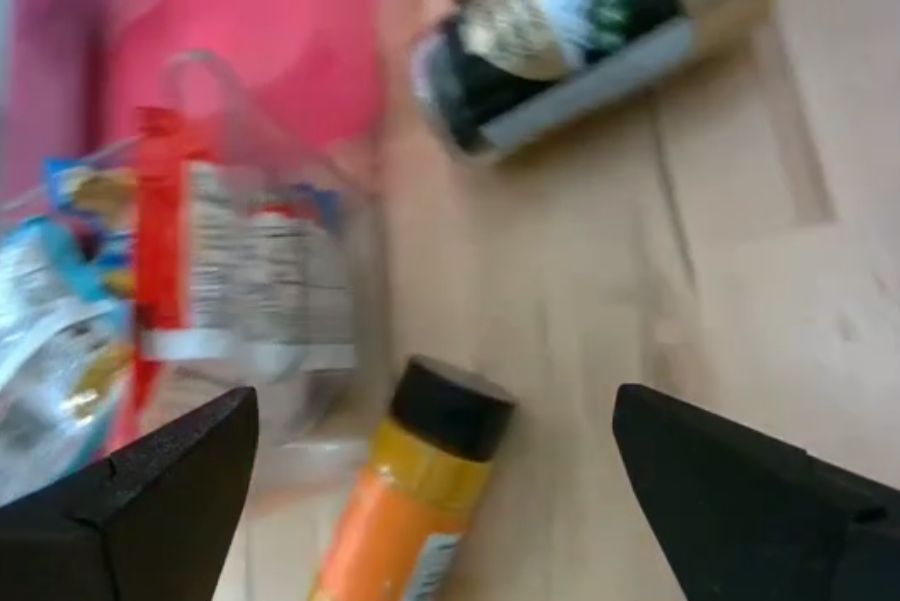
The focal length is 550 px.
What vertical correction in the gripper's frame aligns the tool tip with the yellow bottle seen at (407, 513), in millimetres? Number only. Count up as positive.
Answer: -77
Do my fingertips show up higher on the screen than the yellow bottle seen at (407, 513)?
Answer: yes
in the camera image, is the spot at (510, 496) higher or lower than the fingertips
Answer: lower
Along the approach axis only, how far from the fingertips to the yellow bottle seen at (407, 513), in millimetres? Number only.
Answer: 61
